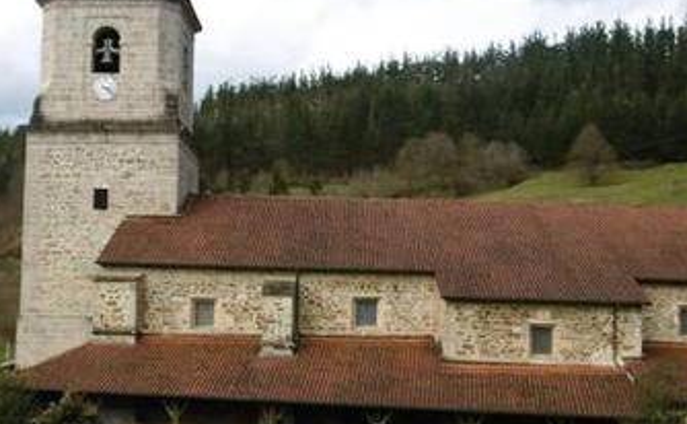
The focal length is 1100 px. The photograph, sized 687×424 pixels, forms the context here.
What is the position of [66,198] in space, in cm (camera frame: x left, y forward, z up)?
(900, 3548, 44)

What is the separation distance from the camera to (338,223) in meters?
36.7

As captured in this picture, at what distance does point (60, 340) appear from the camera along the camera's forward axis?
113 feet

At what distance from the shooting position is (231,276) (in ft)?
110

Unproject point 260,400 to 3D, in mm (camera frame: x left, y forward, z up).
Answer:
(2222, 29276, -5025)

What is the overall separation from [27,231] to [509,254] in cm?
1547

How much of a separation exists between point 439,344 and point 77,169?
42.4 ft

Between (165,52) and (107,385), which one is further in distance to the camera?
(165,52)

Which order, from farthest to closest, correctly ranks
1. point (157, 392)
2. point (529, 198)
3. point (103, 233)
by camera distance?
1. point (529, 198)
2. point (103, 233)
3. point (157, 392)

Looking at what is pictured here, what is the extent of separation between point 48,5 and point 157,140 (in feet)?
19.6

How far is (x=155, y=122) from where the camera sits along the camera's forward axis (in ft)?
117

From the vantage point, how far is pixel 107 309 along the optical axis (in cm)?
3286

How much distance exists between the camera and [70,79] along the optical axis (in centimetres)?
3599

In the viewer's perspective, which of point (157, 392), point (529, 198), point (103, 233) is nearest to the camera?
point (157, 392)

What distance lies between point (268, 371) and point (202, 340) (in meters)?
3.13

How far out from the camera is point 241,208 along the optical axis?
37.1 meters

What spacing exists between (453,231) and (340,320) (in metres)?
5.34

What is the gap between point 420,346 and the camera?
109 feet

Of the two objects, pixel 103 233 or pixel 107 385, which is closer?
pixel 107 385

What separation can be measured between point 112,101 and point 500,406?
52.7ft

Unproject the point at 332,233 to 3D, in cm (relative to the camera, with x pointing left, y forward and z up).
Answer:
(38, 3591, -70)

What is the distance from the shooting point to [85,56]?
118ft

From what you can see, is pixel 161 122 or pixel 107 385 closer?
pixel 107 385
